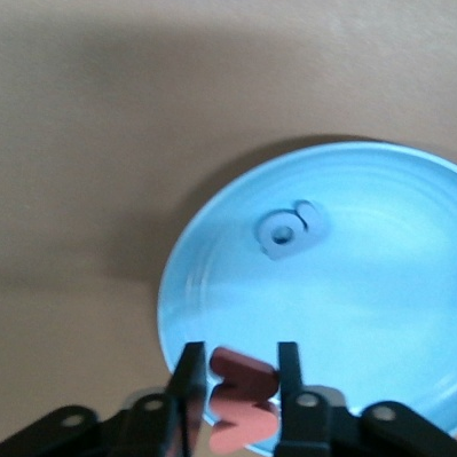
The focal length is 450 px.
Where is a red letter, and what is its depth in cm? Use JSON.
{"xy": [242, 398], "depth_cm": 14.5}
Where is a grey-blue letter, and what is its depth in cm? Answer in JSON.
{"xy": [290, 230], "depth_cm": 22.8}
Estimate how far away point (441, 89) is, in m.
0.21
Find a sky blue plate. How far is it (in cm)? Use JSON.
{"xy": [417, 270], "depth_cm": 24.0}
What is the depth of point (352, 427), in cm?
11.2
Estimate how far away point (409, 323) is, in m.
0.25
